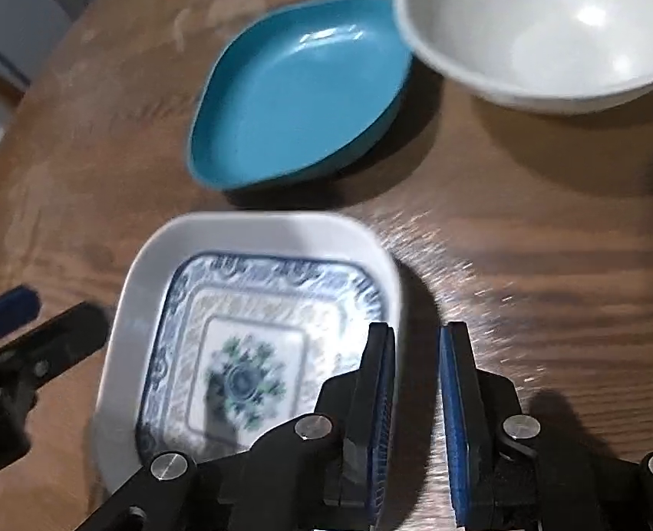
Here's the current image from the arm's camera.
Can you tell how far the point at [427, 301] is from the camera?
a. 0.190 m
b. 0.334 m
a
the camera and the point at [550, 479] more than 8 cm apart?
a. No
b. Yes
a
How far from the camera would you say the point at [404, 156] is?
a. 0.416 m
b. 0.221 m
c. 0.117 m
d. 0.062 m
b
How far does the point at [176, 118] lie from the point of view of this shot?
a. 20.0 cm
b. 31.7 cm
b
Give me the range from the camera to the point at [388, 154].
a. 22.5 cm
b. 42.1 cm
a
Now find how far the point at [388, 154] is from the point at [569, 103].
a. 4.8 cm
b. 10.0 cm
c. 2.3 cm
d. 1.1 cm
b
